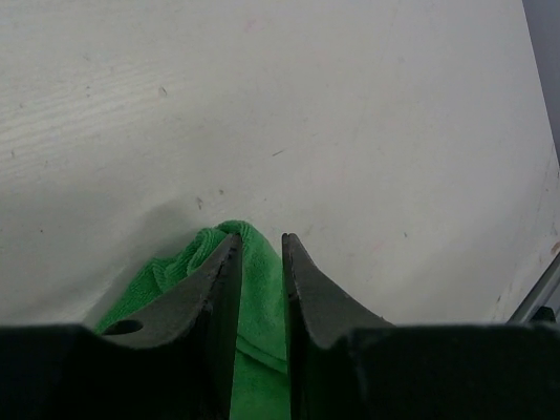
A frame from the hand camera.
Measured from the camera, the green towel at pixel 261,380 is twenty-five centimetres away.
